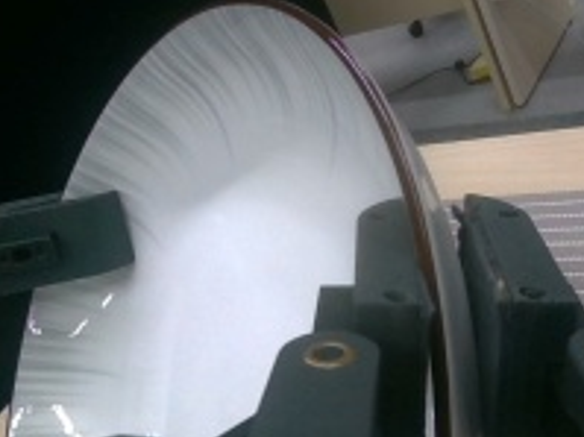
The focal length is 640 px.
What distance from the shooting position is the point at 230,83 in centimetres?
17.4

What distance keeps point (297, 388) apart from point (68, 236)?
0.15 metres

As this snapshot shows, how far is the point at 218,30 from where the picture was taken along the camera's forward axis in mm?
168

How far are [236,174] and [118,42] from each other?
4.383 ft

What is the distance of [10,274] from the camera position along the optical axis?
0.20 metres

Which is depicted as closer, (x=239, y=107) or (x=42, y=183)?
(x=239, y=107)

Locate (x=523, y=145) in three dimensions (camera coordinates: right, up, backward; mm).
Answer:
(176, 56, -465)

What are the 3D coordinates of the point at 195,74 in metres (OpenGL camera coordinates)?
(-0.026, 0.040, -0.179)

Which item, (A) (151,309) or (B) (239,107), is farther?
(A) (151,309)

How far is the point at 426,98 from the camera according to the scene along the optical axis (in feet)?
7.14

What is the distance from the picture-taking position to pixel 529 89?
186.0 centimetres

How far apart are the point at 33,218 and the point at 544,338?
16.4 cm

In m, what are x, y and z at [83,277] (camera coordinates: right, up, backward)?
(-0.062, -0.018, -0.203)

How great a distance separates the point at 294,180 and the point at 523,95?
183.3 centimetres

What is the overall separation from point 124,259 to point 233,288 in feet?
0.12

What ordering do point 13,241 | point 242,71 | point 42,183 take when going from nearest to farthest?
point 242,71 < point 13,241 < point 42,183

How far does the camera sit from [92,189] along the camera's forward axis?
0.21 meters

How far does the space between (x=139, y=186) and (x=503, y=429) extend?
0.15m

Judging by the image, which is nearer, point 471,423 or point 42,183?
point 471,423

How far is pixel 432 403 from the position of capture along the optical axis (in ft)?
0.25

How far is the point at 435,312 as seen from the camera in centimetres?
7.8

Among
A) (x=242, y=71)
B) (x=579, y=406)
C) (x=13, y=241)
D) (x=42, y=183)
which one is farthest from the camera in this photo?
(x=42, y=183)

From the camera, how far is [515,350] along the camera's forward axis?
73 mm
